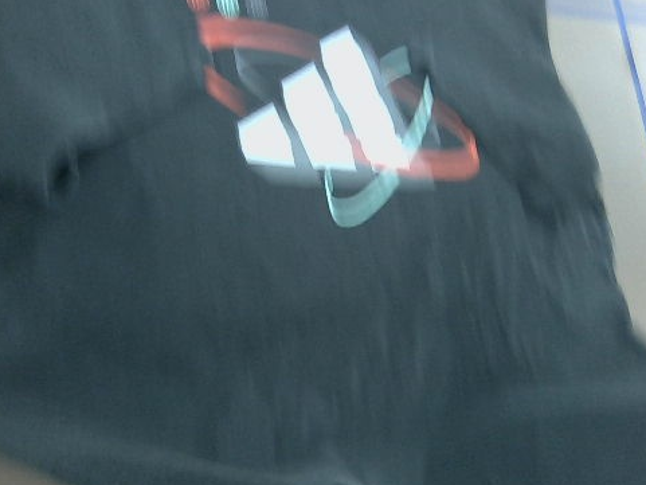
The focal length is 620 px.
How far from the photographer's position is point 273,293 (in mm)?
378

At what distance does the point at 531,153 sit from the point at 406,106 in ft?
0.448

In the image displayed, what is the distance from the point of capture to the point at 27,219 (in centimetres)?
34.4

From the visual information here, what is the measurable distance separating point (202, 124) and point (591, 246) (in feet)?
1.233

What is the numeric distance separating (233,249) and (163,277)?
0.045 metres

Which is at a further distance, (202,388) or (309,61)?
(309,61)

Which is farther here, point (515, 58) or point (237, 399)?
point (515, 58)

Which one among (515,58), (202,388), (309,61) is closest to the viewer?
(202,388)

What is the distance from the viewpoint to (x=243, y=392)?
36.1cm

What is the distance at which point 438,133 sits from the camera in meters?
0.481

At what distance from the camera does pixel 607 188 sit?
0.618 m

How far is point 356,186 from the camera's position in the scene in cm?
43.1

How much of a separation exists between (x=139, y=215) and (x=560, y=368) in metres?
0.337

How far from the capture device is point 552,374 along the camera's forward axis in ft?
1.575

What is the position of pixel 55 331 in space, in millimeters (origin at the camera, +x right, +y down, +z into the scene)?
(-141, 47, 328)

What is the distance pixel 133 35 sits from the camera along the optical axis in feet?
1.255

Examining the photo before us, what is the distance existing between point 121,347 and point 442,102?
302mm

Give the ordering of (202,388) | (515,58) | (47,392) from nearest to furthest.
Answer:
(47,392) < (202,388) < (515,58)

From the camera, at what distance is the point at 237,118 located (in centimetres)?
39.9

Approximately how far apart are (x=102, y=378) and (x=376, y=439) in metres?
0.174

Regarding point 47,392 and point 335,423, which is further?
point 335,423

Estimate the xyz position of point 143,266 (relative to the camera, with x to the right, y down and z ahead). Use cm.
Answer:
(-10.1, 1.4, 34.9)

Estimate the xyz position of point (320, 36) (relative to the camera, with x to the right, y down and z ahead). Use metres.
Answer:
(-0.002, -0.146, 0.445)
